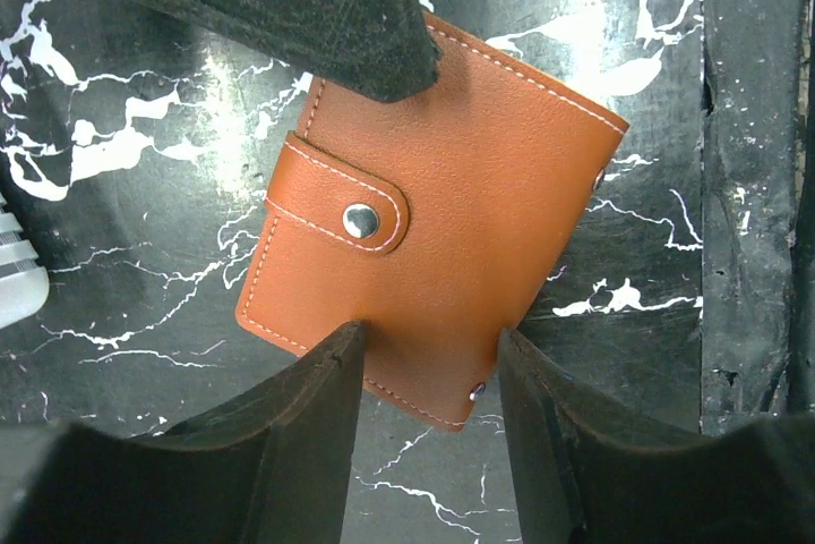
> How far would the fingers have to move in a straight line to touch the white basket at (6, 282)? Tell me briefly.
About 0.128 m.
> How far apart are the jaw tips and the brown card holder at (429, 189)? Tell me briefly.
About 0.045 m.
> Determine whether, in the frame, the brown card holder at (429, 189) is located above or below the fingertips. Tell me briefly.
The brown card holder at (429, 189) appears above the fingertips in the frame.
